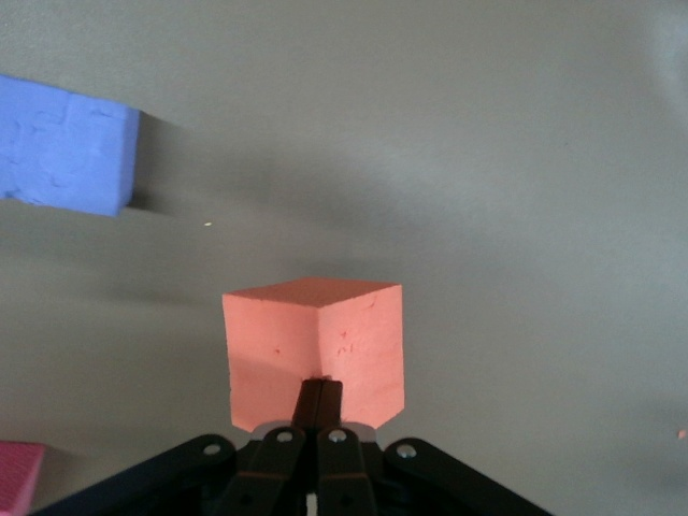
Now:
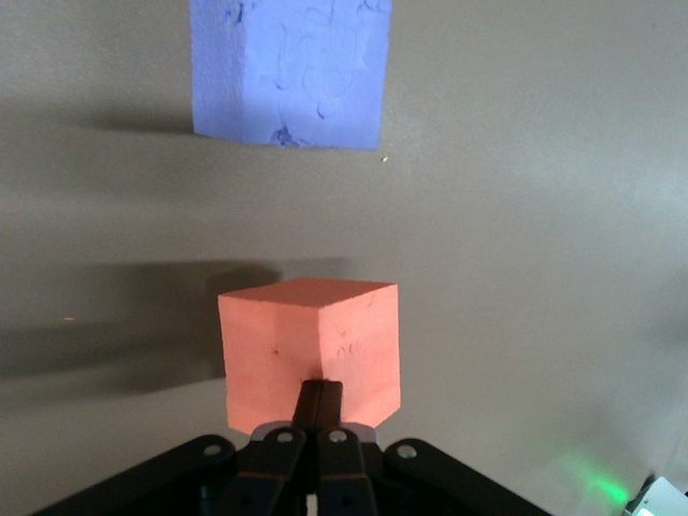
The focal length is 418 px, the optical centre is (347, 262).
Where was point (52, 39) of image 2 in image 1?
out of view
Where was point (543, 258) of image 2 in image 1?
[416, 343]
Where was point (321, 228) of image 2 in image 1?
[138, 269]
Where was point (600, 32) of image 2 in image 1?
[483, 140]
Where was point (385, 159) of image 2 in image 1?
[208, 224]
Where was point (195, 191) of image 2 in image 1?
[17, 222]
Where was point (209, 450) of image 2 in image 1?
on the gripper
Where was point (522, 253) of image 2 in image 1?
hidden
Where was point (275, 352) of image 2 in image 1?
moved
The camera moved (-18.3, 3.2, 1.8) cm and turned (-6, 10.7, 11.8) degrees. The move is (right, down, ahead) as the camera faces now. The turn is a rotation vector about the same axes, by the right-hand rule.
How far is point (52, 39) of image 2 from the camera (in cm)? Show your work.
In image 1: out of view, so can't triangulate
Estimated depth ≈ 15.3 cm
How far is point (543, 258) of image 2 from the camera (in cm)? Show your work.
In image 1: (416, 343)
Lens distortion: small
Without the rotation = (416, 343) rotated by (6, -10.7, -11.8) degrees = (348, 290)
Disparity in x = 348 - 543 = -195 px
Pixels from centre = 348 - 347 = 1 px
Depth = (focal length × move right - pixels from centre × move ahead) / disparity = (418 × (-18.3) - 1 × 1.8) / (-195) = (-7649.4 - 1.8) / (-195) = -7651.2 / (-195) = 39.2 cm
